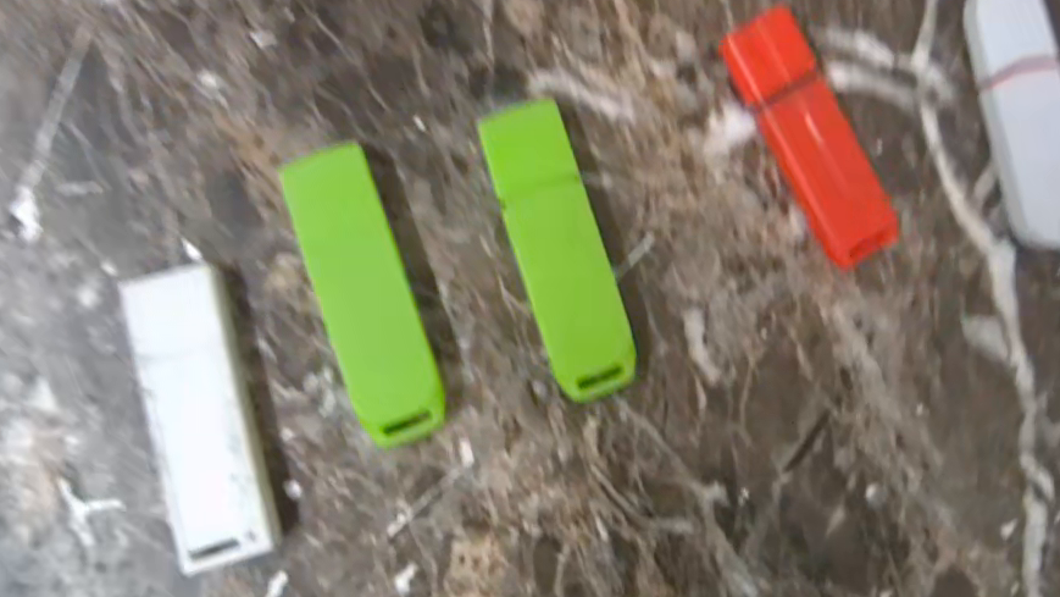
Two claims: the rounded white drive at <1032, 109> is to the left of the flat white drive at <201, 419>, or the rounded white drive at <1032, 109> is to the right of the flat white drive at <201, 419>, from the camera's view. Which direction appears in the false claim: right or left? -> Left
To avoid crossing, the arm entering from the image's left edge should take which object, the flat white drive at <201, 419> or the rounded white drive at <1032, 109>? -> The flat white drive
